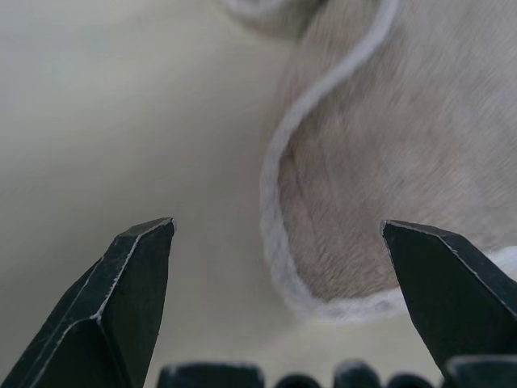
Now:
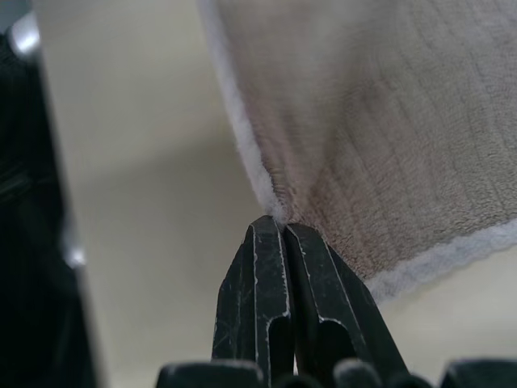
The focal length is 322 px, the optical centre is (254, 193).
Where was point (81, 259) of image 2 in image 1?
out of view
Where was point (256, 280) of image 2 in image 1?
on the gripper
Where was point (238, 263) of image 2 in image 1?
on the gripper
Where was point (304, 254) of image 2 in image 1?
on the gripper
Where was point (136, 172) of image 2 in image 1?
out of view
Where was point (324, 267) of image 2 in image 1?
on the gripper
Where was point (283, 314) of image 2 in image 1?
on the gripper
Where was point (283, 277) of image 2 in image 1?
on the gripper
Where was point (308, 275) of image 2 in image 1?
on the gripper
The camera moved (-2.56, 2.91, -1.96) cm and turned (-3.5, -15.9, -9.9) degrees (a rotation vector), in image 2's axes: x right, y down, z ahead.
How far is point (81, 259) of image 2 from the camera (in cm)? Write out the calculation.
Same point in image 1: out of view, so can't triangulate
Depth by eye ≈ 15.0 cm
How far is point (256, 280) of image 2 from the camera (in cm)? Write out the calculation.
Same point in image 1: it moves with the camera, so can't triangulate
Depth by eye ≈ 6.3 cm
